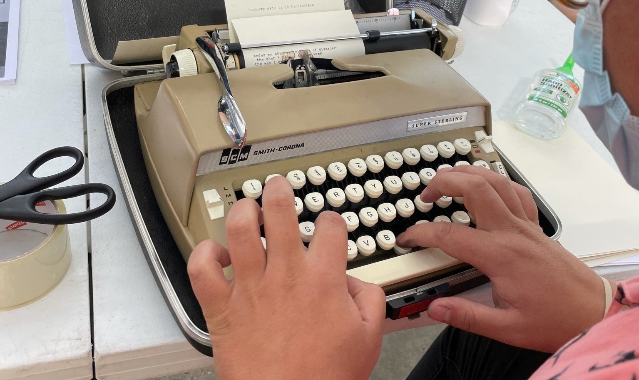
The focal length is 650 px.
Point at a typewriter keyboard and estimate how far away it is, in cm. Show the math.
Pixel: (377, 195)
Edges: (237, 197), (505, 174)
Size in pixels = √((505 − 237)² + (197 − 174)²) = 269 px
Physical size ≈ 25.0 cm
Distance = focal length × physical size ÷ size in pixels = 650 × 25.0 ÷ 269 = 60.4 cm
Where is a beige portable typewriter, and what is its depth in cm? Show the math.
Pixel: (309, 144)
Edges: (110, 141), (519, 173)
Size in pixels = √((519 − 110)² + (173 − 141)²) = 410 px
Physical size ≈ 37.8 cm
Distance = focal length × physical size ÷ size in pixels = 650 × 37.8 ÷ 410 = 59.9 cm
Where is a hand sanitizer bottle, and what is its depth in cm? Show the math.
Pixel: (549, 102)
Edges: (530, 134), (572, 54)
Size in pixels = √((572 − 530)² + (134 − 54)²) = 90 px
Physical size ≈ 11.2 cm
Distance = focal length × physical size ÷ size in pixels = 650 × 11.2 ÷ 90 = 80.9 cm
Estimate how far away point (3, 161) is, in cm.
64.7
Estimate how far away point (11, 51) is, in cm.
78.7
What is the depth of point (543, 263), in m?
0.548
